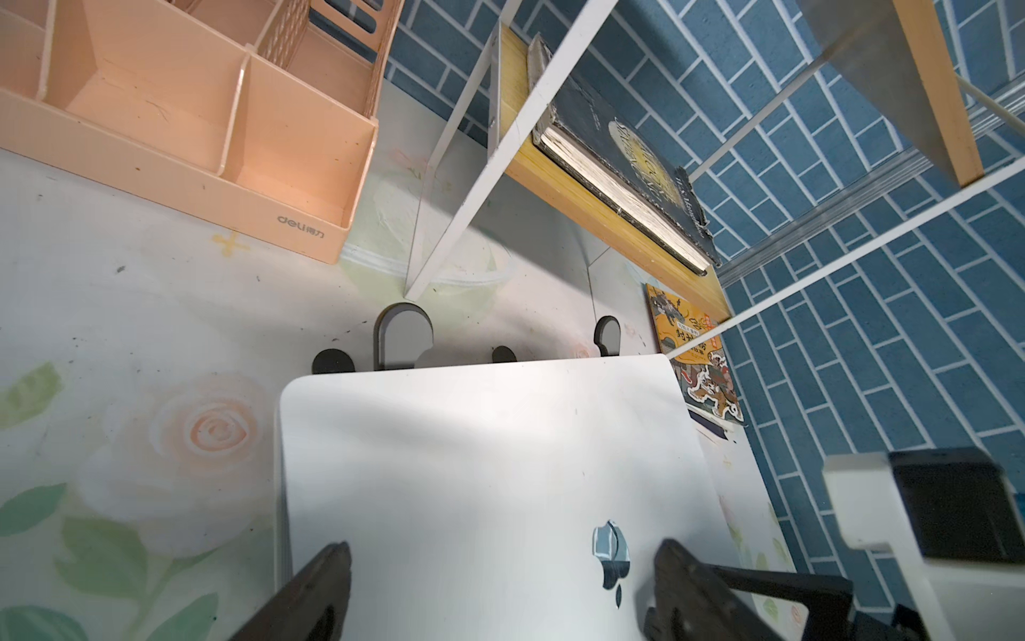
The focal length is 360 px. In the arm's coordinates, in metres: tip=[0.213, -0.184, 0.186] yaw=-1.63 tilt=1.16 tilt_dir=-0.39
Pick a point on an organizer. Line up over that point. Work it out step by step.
Organizer: pixel (208, 105)
Where the gripper would land: (404, 559)
Gap right in the image ≈ -0.150 m
Gap up in the image ≈ 0.251 m
Image right, in the arm's axes = (cos(yaw), sin(yaw)) = (cos(-1.63), sin(-1.63)) = (-0.059, -0.998)
Image up, in the arm's axes = (-sin(yaw), cos(yaw)) = (0.998, -0.059)
Move = gap right × image right + gap up × image up = -0.150 × (-0.059, -0.998) + 0.251 × (0.998, -0.059) = (0.259, 0.135) m
Target = tip + move = (0.213, -0.184) + (0.259, 0.135) = (0.472, -0.049) m
Distance to move = √(0.259² + 0.135²) = 0.292 m
Lined up already (within 0.02 m)? 0.292 ≥ 0.02, so no
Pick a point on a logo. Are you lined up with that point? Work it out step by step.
Logo: pixel (610, 550)
Where the gripper would land: (404, 559)
Gap right in the image ≈ 0.125 m
Gap up in the image ≈ 0.008 m
Image right, in the arm's axes = (cos(yaw), sin(yaw)) = (cos(-1.63), sin(-1.63)) = (-0.059, -0.998)
Image up, in the arm's axes = (-sin(yaw), cos(yaw)) = (0.998, -0.059)
Move = gap right × image right + gap up × image up = 0.125 × (-0.059, -0.998) + 0.008 × (0.998, -0.059) = (0.001, -0.125) m
Target = tip + move = (0.213, -0.184) + (0.001, -0.125) = (0.214, -0.309) m
Distance to move = √(0.001² + (-0.125)²) = 0.125 m
Lined up (within 0.02 m)? 0.125 ≥ 0.02, so no
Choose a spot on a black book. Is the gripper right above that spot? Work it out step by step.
Black book: pixel (582, 134)
Where the gripper would land: (404, 559)
Gap right in the image ≈ 0.067 m
Gap up in the image ≈ 0.246 m
Image right, in the arm's axes = (cos(yaw), sin(yaw)) = (cos(-1.63), sin(-1.63)) = (-0.059, -0.998)
Image up, in the arm's axes = (-sin(yaw), cos(yaw)) = (0.998, -0.059)
Move = gap right × image right + gap up × image up = 0.067 × (-0.059, -0.998) + 0.246 × (0.998, -0.059) = (0.242, -0.081) m
Target = tip + move = (0.213, -0.184) + (0.242, -0.081) = (0.455, -0.265) m
Distance to move = √(0.242² + (-0.081)²) = 0.255 m
Lined up (within 0.02 m)? 0.255 ≥ 0.02, so no
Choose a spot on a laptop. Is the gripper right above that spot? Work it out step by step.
Laptop: pixel (503, 484)
Where the gripper would land: (404, 559)
Gap right in the image ≈ 0.048 m
Gap up in the image ≈ 0.032 m
Image right, in the arm's axes = (cos(yaw), sin(yaw)) = (cos(-1.63), sin(-1.63)) = (-0.059, -0.998)
Image up, in the arm's axes = (-sin(yaw), cos(yaw)) = (0.998, -0.059)
Move = gap right × image right + gap up × image up = 0.048 × (-0.059, -0.998) + 0.032 × (0.998, -0.059) = (0.029, -0.050) m
Target = tip + move = (0.213, -0.184) + (0.029, -0.050) = (0.242, -0.234) m
Distance to move = √(0.029² + (-0.050)²) = 0.058 m
Lined up (within 0.02 m)? 0.058 ≥ 0.02, so no
